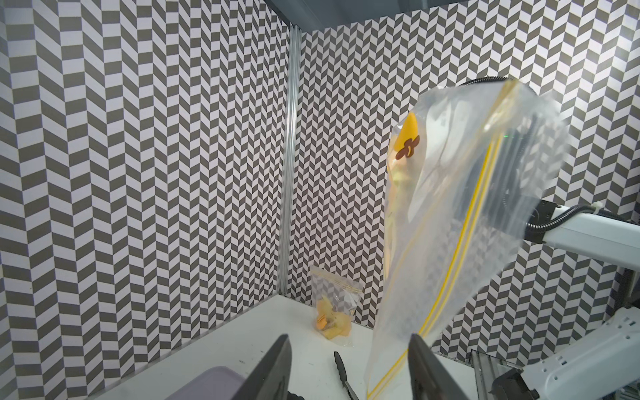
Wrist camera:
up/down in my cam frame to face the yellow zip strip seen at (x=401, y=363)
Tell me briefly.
I'd say down.
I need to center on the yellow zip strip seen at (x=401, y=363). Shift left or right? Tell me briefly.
Right, that's it.
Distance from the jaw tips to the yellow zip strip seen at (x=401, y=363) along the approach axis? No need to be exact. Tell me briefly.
About 3 cm along the axis.
